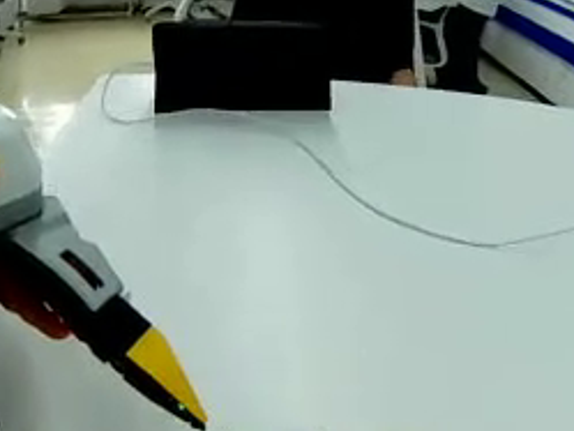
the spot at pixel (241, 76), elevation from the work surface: 2.0 in.
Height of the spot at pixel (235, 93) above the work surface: 1.0 in.
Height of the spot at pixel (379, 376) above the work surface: 0.0 in.
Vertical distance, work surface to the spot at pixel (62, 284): 3.7 in.
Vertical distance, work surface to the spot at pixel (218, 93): 1.0 in.
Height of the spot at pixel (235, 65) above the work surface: 2.6 in.
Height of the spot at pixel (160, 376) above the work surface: 2.8 in.
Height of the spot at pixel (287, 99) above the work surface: 0.7 in.
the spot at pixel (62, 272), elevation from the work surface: 3.8 in.
